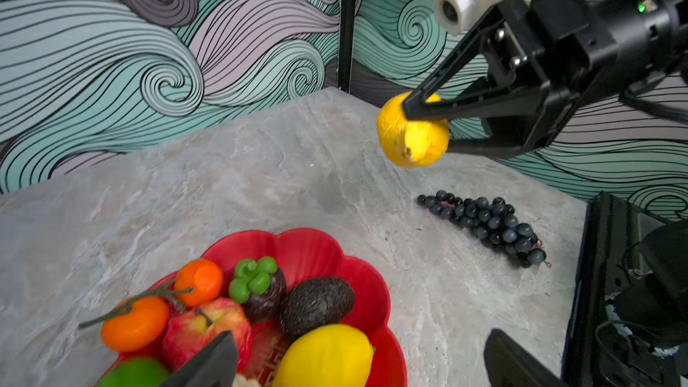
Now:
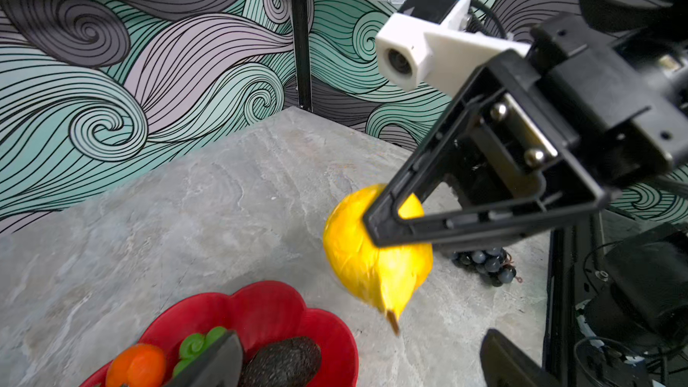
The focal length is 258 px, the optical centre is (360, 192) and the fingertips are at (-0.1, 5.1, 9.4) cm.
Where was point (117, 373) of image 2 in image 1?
[185, 277]
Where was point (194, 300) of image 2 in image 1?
[243, 234]
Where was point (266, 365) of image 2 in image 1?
[308, 293]
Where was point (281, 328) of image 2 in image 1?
[320, 269]
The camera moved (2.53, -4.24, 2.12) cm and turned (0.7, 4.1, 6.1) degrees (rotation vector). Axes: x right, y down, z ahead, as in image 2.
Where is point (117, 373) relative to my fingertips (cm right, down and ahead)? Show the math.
Same point in image 1: (185, 277)
Lens distortion: small, but non-square pixels can throw off triangulation
Depth by eye ≈ 21.4 cm
Right of the camera ≈ -20.3 cm
Down from the camera ≈ 14.0 cm
From the fingertips = (right, down, depth) - fingertips = (-20.3, 14.0, 21.4) - (-0.1, 5.1, 9.4) = (-20.2, 8.9, 12.0) cm
If I closed now, would that point be between the fingertips? no
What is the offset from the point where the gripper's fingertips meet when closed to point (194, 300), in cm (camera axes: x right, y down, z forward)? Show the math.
Same point in image 1: (243, 234)
Lens distortion: small, but non-square pixels can throw off triangulation
Depth by eye ≈ 28.1 cm
Right of the camera ≈ -18.1 cm
Down from the camera ≈ 11.0 cm
From the fingertips = (right, down, depth) - fingertips = (-18.1, 11.0, 28.1) - (-0.1, 5.1, 9.4) = (-18.0, 5.9, 18.7) cm
If I closed now, would that point be between the fingertips? no
